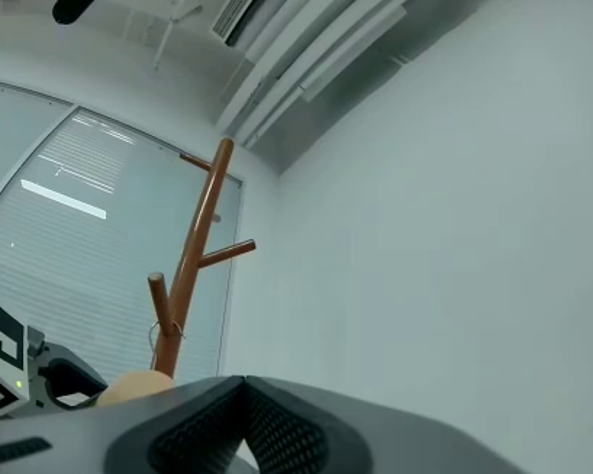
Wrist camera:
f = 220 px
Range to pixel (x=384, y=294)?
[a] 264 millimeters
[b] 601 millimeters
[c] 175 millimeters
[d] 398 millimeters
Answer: b
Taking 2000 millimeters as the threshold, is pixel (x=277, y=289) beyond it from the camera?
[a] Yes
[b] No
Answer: b
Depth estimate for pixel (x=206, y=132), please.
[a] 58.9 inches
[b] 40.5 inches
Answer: b
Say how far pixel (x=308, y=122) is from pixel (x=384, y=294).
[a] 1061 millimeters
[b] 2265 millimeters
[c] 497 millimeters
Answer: a
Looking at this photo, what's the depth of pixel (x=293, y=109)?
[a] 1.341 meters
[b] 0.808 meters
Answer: a
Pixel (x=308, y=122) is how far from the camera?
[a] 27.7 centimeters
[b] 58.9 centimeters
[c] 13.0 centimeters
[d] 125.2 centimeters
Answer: d
